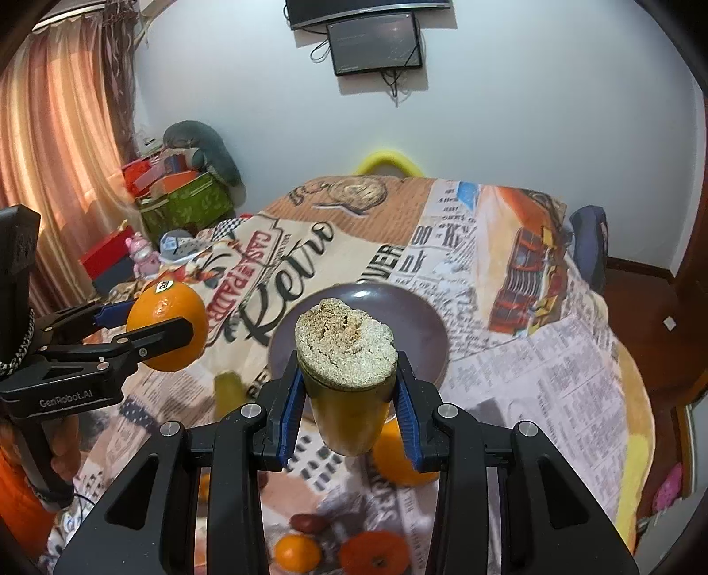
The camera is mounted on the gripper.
The range from the camera to the surface at <541, 206> is 43.9 cm.
By my estimate, the yellow-green cut stalk seen at <348, 376> is 8.7 cm from the camera.
As the crow flies, the surface at <536, 435> to the surface at <511, 212> is 49.1 cm.
The z-distance from the camera to the surface at <250, 514> is 4.1 cm.
distance from the yellow-green cut stalk seen at <348, 376> to the dark purple plate seen at <425, 336> is roughly 21.9 cm
